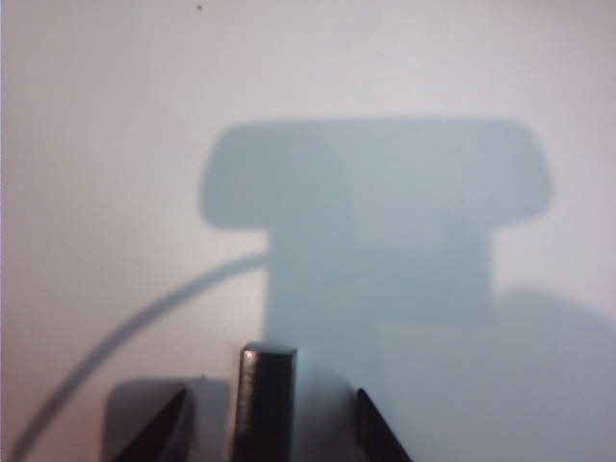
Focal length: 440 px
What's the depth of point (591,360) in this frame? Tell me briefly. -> Point (591,360) appears at a camera distance of 3.9in.
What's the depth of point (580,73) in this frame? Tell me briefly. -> Point (580,73) appears at a camera distance of 4.0in.
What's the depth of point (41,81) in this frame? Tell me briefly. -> Point (41,81) appears at a camera distance of 4.3in.
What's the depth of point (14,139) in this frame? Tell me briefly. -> Point (14,139) appears at a camera distance of 4.3in.
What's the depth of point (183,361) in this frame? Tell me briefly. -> Point (183,361) appears at a camera distance of 4.1in.
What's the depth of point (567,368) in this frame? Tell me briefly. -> Point (567,368) appears at a camera distance of 3.9in.
